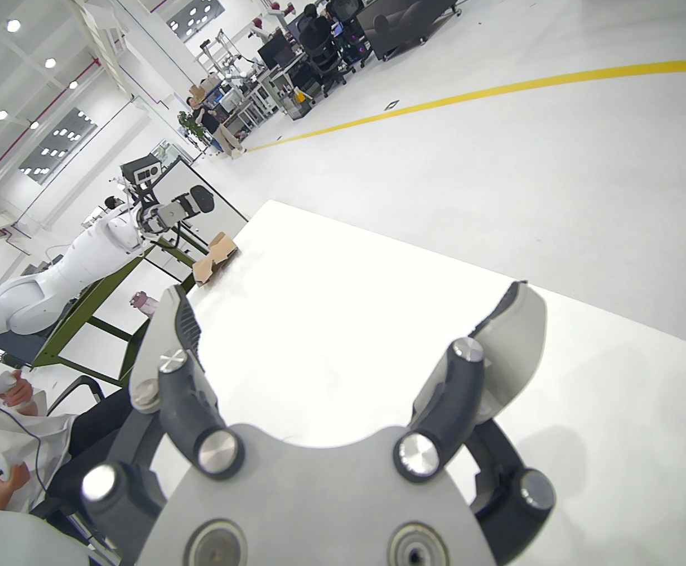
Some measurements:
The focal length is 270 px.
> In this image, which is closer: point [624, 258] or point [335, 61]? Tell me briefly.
Point [624, 258] is closer to the camera.
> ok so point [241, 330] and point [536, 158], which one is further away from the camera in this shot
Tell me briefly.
Point [536, 158] is the farther one.
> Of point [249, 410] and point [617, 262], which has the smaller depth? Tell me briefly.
point [249, 410]
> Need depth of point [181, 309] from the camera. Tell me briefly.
About 4 in from the camera.
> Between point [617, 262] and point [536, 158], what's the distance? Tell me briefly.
Estimated: 24 in.
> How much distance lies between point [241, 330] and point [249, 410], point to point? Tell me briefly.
They're about 7 in apart.
